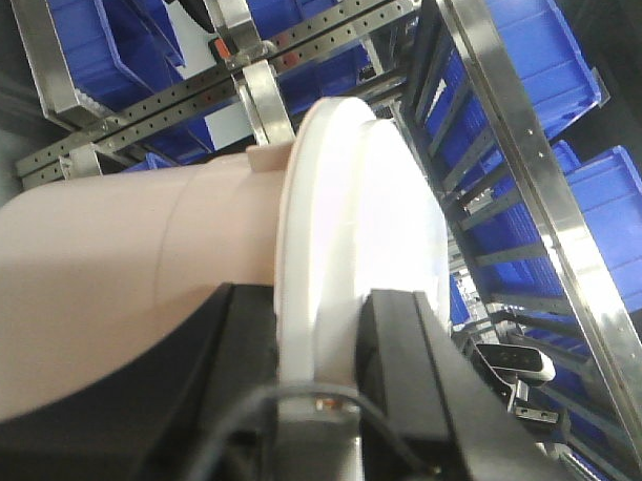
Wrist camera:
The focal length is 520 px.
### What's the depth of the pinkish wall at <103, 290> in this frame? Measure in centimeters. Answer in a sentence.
It's 13.1 centimetres away.

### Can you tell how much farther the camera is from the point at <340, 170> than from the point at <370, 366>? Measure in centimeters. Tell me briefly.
2.5 centimetres, approximately.

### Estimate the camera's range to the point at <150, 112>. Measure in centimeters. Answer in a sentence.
I'd say 132.7 centimetres.

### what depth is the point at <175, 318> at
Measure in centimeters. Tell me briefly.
12.0 centimetres or so.

